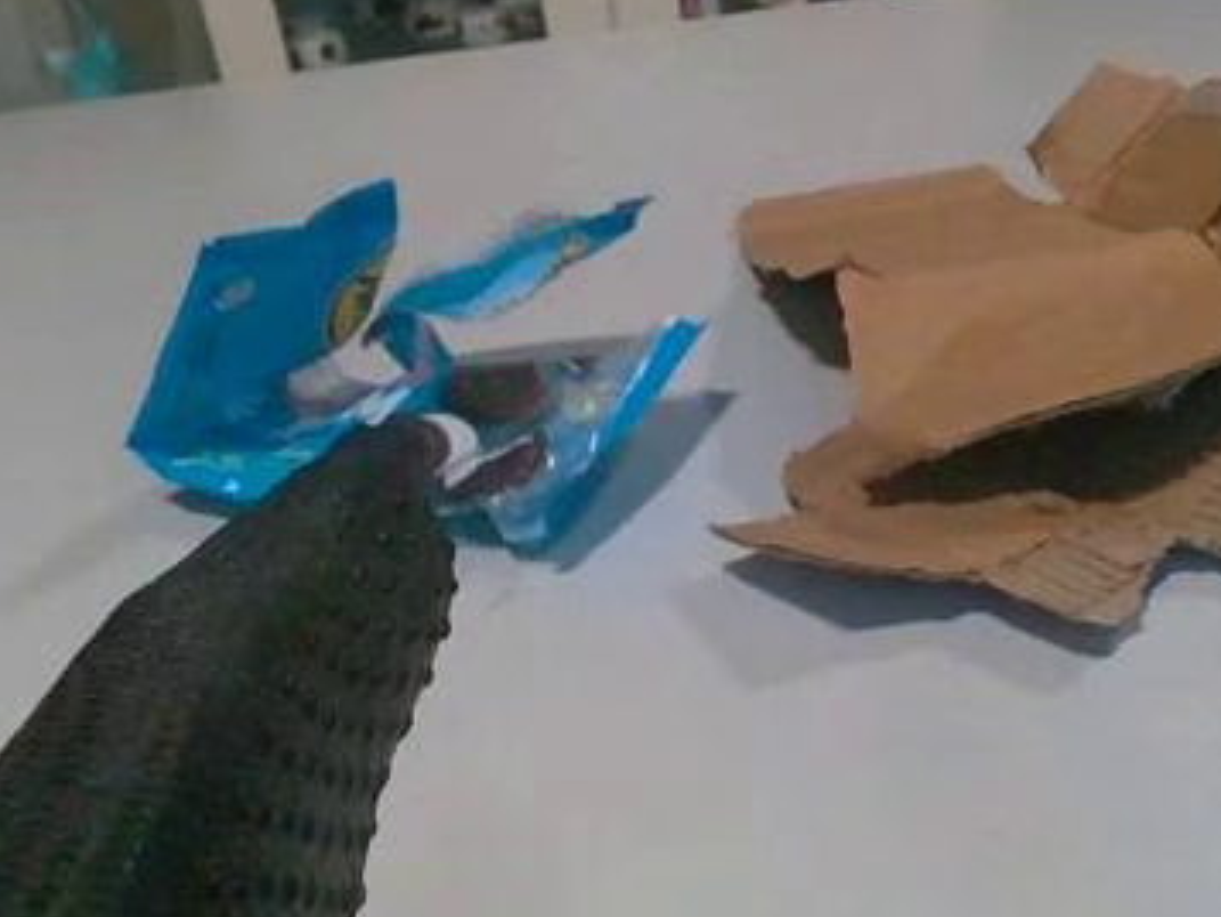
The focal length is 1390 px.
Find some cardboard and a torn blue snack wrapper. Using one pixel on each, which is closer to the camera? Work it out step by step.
Cardboard: pixel (1082, 371), depth ≈ 27.6 cm
Torn blue snack wrapper: pixel (285, 354), depth ≈ 33.6 cm
Compare the depths: 27.6 < 33.6
Closer: cardboard
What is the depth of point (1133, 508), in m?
0.276
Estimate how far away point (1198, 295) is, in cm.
29.2
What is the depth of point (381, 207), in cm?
32.5
